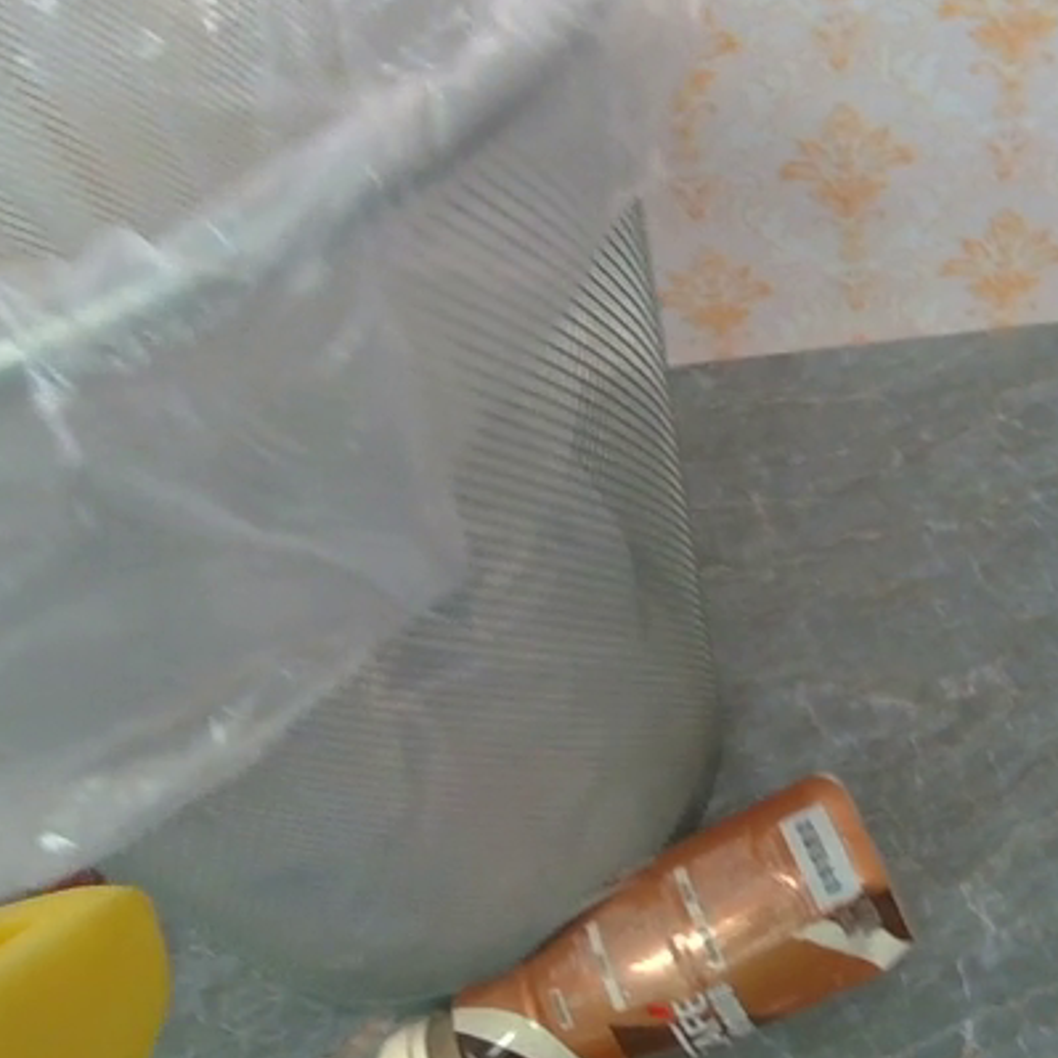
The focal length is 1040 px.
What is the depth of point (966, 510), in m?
0.450
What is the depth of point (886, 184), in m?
0.479
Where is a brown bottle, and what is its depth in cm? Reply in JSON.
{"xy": [759, 916], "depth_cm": 28.9}
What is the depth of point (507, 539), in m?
0.215
